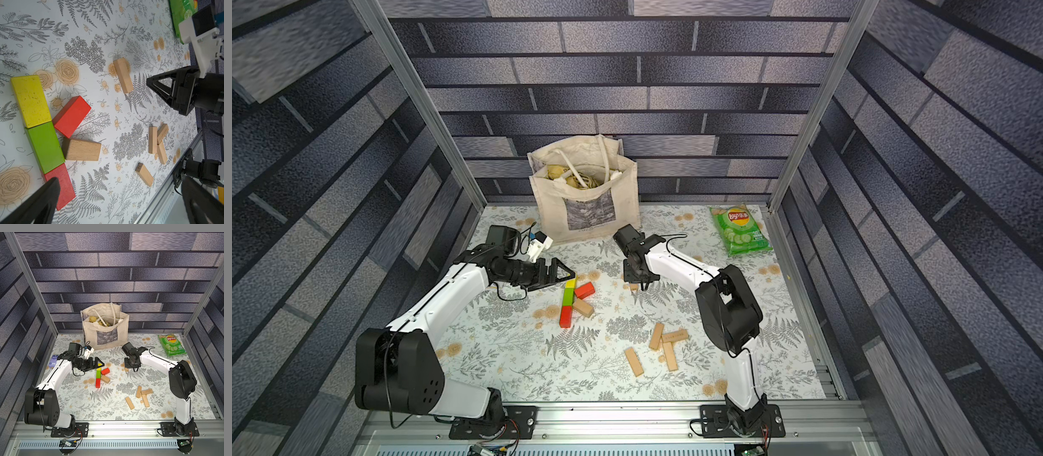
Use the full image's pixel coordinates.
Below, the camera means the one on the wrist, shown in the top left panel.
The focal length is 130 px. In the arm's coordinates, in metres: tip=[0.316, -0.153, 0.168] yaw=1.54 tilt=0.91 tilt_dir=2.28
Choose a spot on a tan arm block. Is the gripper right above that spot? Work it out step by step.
Tan arm block: pixel (81, 149)
Going straight down, the gripper lands at: (62, 154)
Error right in the picture ≈ 0.030 m
Error up in the picture ≈ 0.003 m
Picture right, in the arm's axes = (cos(yaw), sin(yaw)) = (cos(1.54), sin(1.54)) = (0.031, 1.000)
Picture up, in the arm's axes = (-sin(yaw), cos(yaw)) = (-1.000, 0.031)
Move = error right * picture right + error up * picture up = 0.030 * (0.031, 1.000) + 0.003 * (-1.000, 0.031) = (-0.002, 0.030) m
Goal = tip + move = (0.316, -0.153) + (-0.002, 0.030) = (0.314, -0.123) m
Length of the move = sqrt((-0.002)^2 + 0.030^2) = 0.030 m
Lined up (within 0.02 m)? 0.030 >= 0.02, so no
